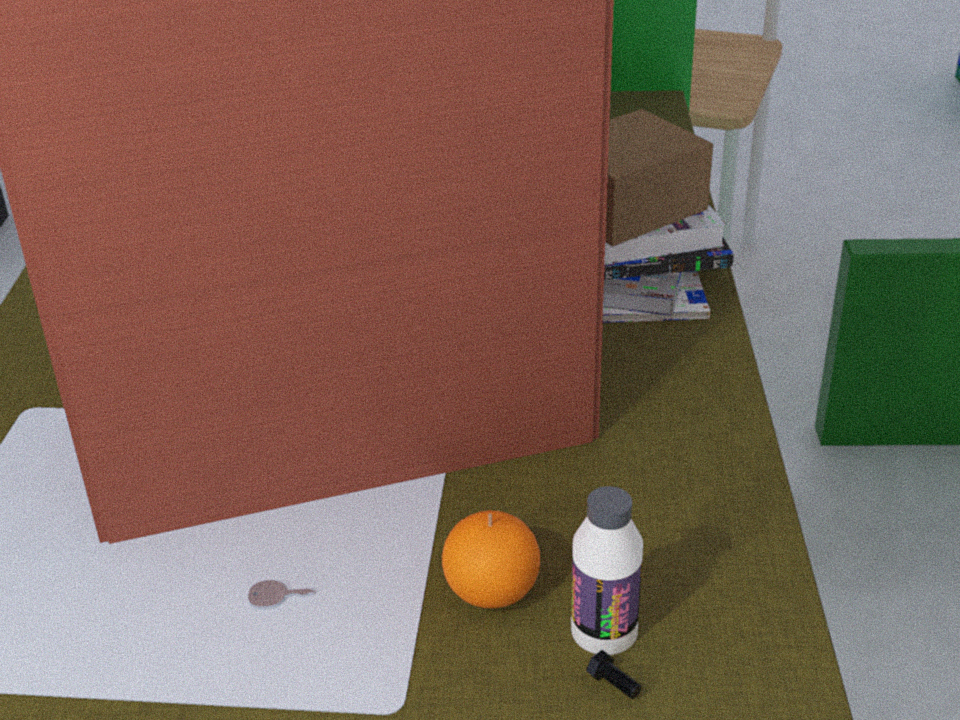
[INFO] distance camera to the bolt at (612, 674): 87.1 centimetres.
[INFO] distance camera to the key at (272, 594): 95.5 centimetres.
[INFO] distance camera to the box at (653, 175): 123.4 centimetres.
